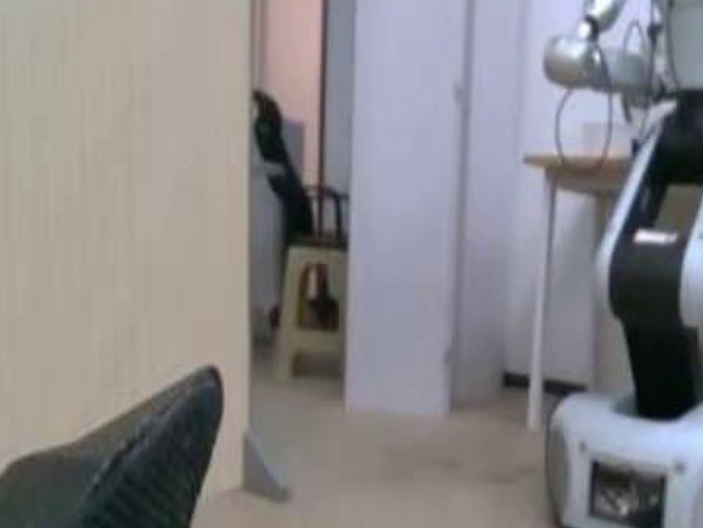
Operator: From where the camera stands, is pixel x=58, y=14 or pixel x=597, y=321 closer?
Robot: Pixel x=58, y=14 is closer.
Operator: Which sits further from the lens, pixel x=517, y=127 or pixel x=230, y=57?
Robot: That's pixel x=517, y=127.
Operator: From the camera, how far is pixel x=36, y=269?
Robot: 1.3 metres, roughly.
Operator: Report the depth value at pixel x=446, y=147.
Robot: About 2.1 metres.
Operator: How far off is pixel x=400, y=216 from whoever took this picture?
Robot: Close to 2.2 metres.
